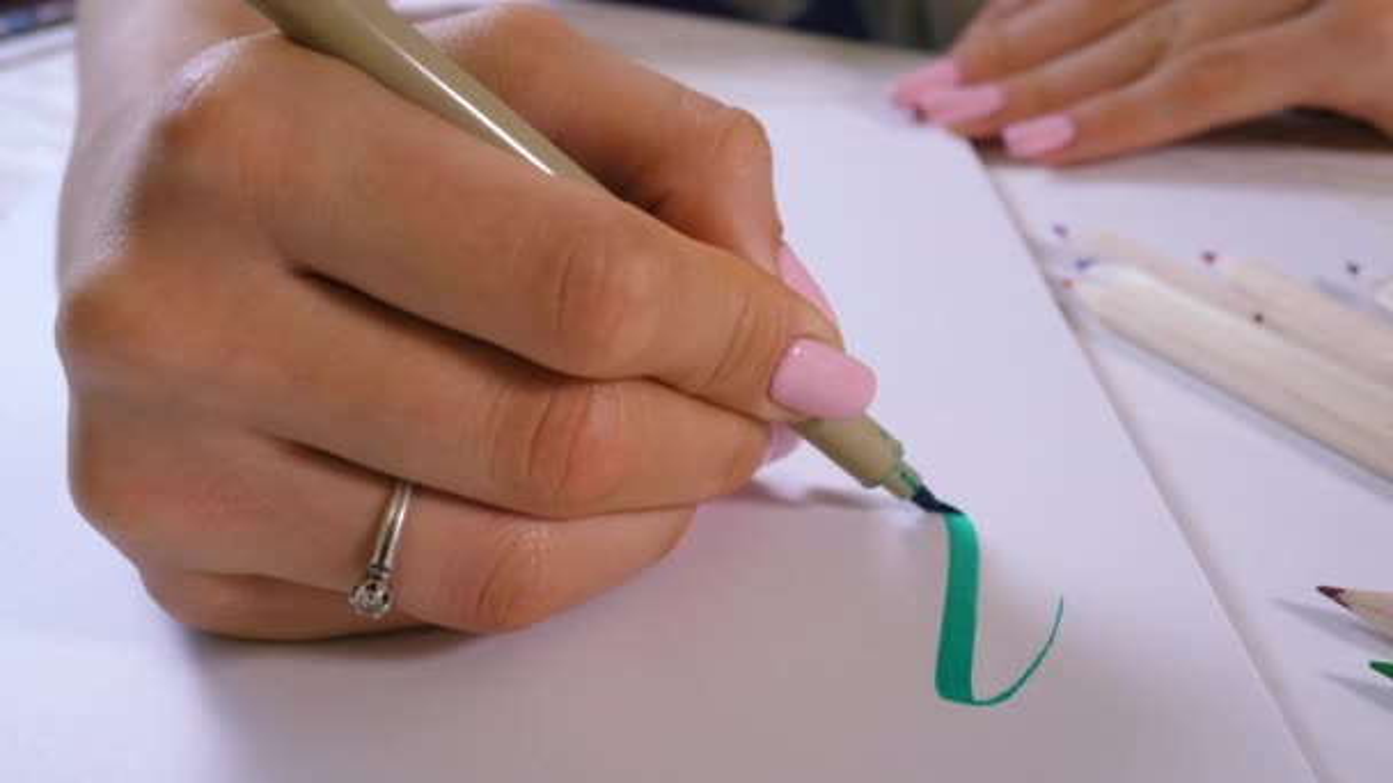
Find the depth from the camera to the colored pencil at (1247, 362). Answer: 10.1 inches
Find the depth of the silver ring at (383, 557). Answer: 7.6 inches
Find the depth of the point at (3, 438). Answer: 9.2 inches
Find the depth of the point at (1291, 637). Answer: 8.4 inches
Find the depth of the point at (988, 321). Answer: 10.7 inches
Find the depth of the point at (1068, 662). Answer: 8.1 inches
